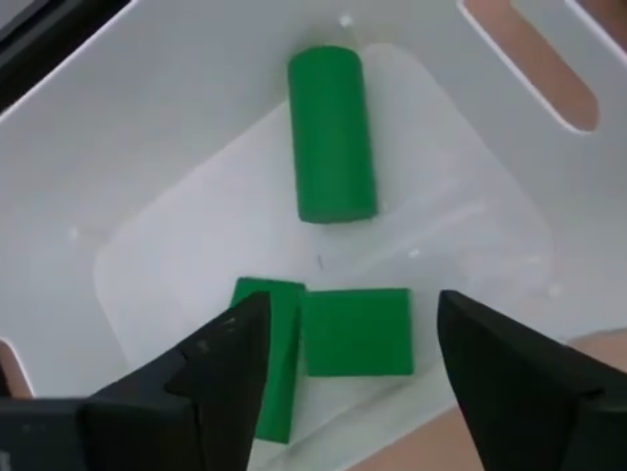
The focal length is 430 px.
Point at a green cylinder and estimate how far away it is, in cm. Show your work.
Position in the image: (330, 133)
Endpoints: (322, 45), (339, 222)
Apparent size = sqrt((339 - 322)^2 + (222 - 45)^2) = 178 px
Physical size: about 6.5 cm
Depth = focal length * physical size / apparent size = 430 * 6.5 / 178 = 15.7 cm
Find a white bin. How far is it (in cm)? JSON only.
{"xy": [5, 199], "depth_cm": 14.1}
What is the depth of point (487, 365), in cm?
8.2
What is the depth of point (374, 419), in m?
0.17
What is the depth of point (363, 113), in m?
0.16
